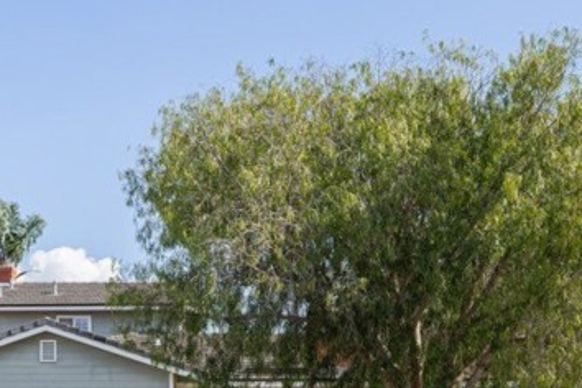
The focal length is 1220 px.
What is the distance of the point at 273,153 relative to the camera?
1771 centimetres

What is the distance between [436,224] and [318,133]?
2.23m

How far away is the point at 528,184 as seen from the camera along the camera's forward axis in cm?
1659

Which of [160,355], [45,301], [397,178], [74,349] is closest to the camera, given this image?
[397,178]

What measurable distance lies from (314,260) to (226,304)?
1.42m

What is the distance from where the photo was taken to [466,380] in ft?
61.6

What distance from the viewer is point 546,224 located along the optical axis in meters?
16.6

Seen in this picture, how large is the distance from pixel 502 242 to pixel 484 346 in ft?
6.14

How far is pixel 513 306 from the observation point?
17122 millimetres

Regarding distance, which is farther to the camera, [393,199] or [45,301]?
[45,301]

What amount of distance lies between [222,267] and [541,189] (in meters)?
4.49

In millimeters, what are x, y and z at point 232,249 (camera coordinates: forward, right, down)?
(17090, -819, 771)

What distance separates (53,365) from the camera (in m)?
28.3

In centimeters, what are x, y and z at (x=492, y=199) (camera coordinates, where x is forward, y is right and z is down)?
(1678, 272, 8)

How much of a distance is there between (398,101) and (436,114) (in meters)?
0.57

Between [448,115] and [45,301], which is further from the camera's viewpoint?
[45,301]

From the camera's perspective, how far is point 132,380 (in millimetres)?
28449

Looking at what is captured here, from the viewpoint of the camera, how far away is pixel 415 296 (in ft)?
57.5

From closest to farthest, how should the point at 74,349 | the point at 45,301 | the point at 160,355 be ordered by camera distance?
1. the point at 160,355
2. the point at 74,349
3. the point at 45,301

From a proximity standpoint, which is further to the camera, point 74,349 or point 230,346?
point 74,349

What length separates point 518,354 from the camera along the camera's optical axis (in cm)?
1760

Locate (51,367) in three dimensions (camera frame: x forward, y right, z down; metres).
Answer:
(28.30, -5.59, 4.06)

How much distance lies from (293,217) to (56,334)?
42.0ft
